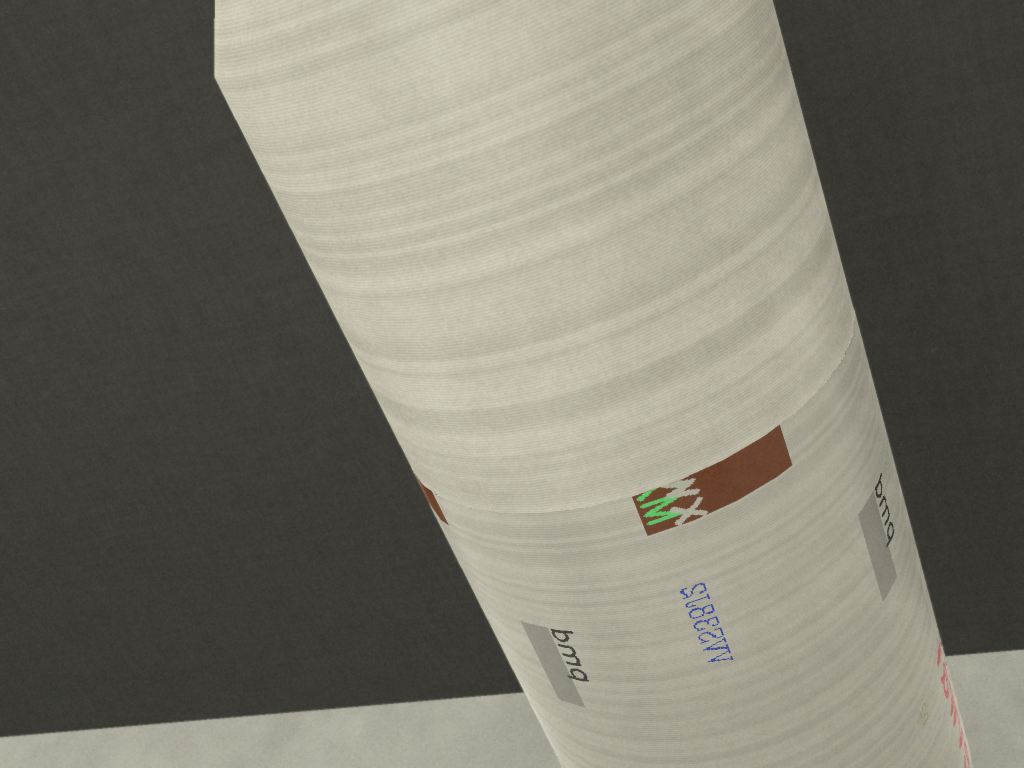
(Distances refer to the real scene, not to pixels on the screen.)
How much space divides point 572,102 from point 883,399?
328mm

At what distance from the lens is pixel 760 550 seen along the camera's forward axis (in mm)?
178

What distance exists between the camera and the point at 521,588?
0.190 meters

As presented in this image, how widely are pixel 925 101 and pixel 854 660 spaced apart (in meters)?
0.243

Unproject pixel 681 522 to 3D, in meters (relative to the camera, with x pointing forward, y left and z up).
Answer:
(0.173, -0.027, -0.022)

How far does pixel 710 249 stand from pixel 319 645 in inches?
19.41

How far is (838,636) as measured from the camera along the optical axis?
0.191 metres

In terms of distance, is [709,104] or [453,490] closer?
[709,104]

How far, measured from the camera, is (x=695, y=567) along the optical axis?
0.177 meters

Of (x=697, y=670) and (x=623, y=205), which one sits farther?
(x=697, y=670)

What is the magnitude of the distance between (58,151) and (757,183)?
392 mm

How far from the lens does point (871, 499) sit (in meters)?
0.191

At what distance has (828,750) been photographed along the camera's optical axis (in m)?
0.198

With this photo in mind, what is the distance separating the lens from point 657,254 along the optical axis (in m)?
0.154

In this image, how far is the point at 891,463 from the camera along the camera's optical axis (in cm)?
20.4

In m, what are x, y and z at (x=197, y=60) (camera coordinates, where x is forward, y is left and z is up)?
(0.429, 0.124, 0.127)

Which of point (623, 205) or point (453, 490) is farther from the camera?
point (453, 490)

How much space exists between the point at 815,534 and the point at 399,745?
0.764 ft

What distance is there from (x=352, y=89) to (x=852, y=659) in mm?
130

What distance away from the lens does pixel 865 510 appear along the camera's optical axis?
190 mm

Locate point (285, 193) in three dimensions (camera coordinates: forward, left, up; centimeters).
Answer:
(16.8, 3.5, 2.9)
